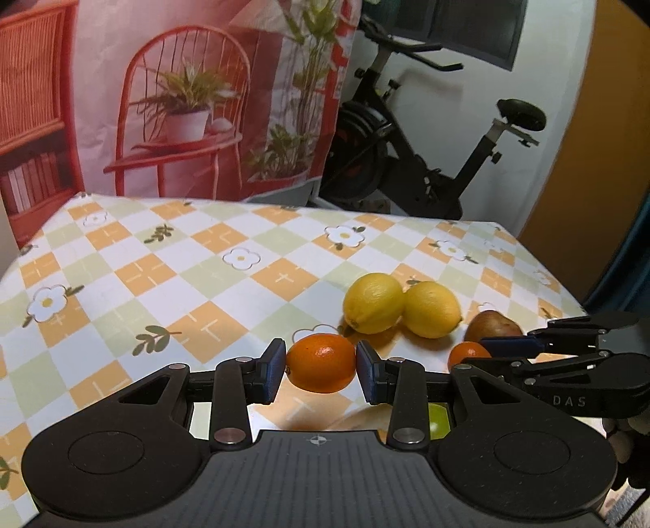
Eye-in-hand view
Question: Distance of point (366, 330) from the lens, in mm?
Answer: Around 270 millimetres

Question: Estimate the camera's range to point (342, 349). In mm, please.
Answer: Around 148 millimetres

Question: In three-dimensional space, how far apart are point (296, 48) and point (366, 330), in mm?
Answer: Around 1001 millimetres

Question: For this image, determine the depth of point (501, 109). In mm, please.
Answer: Around 834 millimetres

